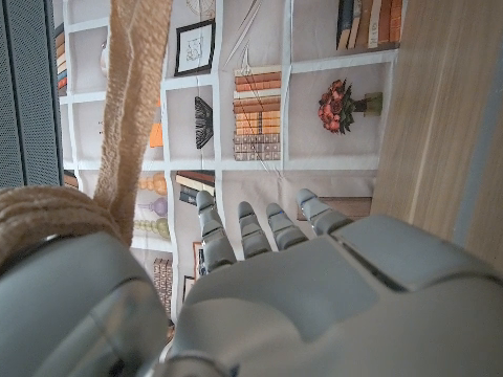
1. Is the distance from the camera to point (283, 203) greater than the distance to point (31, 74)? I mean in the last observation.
No
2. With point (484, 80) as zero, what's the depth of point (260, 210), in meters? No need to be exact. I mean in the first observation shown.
~0.31 metres
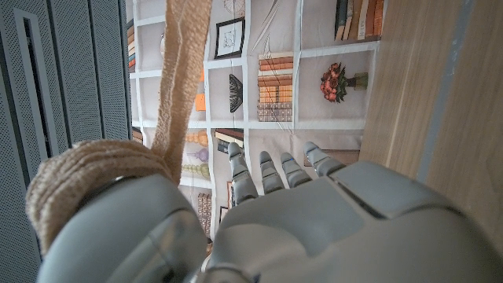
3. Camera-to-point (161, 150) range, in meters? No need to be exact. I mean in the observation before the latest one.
~0.59 metres
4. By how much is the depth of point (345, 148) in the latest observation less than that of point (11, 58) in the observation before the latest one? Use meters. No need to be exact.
0.49 metres
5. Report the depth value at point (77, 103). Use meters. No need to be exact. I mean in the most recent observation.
~1.11 metres
